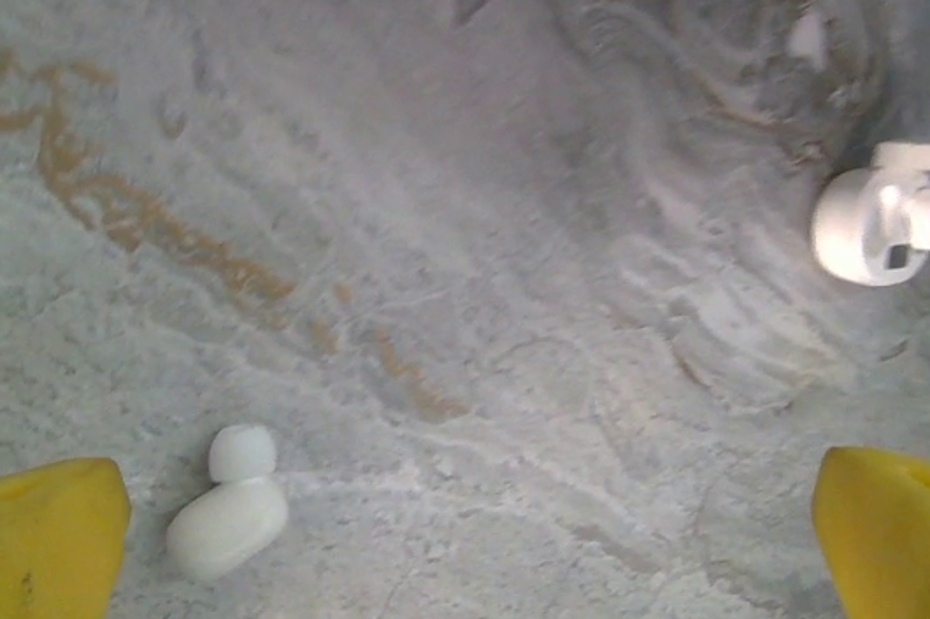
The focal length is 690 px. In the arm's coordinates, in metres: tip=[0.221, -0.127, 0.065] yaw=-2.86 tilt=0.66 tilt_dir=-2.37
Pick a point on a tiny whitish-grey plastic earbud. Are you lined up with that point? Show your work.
Tiny whitish-grey plastic earbud: at (230, 521)
Where the gripper would land if lowered straight down: (308, 369)
Offset right in the picture ≈ -0.020 m
Offset up in the picture ≈ -0.020 m
Picture right, in the arm's axes = (cos(yaw), sin(yaw)) = (cos(-2.86), sin(-2.86)) = (-0.961, -0.278)
Picture up, in the arm's axes = (-sin(yaw), cos(yaw)) = (0.278, -0.961)
Move = offset right * picture right + offset up * picture up = -0.020 * (-0.961, -0.278) + (-0.020) * (0.278, -0.961) = (0.014, 0.025) m
Goal = tip + move = (0.221, -0.127) + (0.014, 0.025) = (0.235, -0.102) m
Distance to move = sqrt(0.014^2 + 0.025^2) = 0.029 m
Lined up (within 0.02 m)? 0.029 >= 0.02, so no
